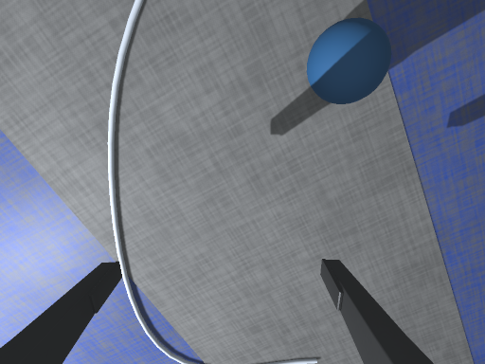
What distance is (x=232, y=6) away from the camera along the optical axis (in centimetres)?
13.0

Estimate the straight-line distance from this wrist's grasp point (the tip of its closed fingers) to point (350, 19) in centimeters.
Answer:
12.8

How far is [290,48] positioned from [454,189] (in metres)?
0.155

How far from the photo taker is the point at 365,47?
103 mm

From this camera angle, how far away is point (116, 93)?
0.140 meters

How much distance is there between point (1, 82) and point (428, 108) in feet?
0.859

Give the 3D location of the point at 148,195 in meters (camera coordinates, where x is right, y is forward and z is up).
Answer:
(-0.066, 0.165, -0.010)

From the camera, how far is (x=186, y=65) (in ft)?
0.455

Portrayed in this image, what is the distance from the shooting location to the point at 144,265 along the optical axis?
7.23 inches

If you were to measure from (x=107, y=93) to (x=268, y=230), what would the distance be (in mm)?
139

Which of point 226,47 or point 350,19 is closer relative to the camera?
point 350,19

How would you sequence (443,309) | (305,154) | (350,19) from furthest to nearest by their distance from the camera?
(443,309) → (305,154) → (350,19)

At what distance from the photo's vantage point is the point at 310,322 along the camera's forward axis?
208mm

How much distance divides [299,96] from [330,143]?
3.7 centimetres

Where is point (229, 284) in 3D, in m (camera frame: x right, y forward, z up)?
(-0.010, 0.192, -0.084)

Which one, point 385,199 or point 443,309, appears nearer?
point 385,199

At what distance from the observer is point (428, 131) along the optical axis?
0.157 metres

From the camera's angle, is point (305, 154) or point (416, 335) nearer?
point (305, 154)

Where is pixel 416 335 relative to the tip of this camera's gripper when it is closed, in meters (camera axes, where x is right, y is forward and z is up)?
(0.170, 0.114, -0.103)

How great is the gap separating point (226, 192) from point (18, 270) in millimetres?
173

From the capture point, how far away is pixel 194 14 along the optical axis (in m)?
0.131

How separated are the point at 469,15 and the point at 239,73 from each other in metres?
0.136

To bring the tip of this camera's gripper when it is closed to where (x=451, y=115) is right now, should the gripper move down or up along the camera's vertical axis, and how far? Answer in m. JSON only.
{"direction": "up", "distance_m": 0.082}

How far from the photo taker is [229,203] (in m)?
0.169

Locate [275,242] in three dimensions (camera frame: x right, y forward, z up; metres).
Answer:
(0.026, 0.181, -0.046)

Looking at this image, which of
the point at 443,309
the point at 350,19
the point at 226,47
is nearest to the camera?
the point at 350,19
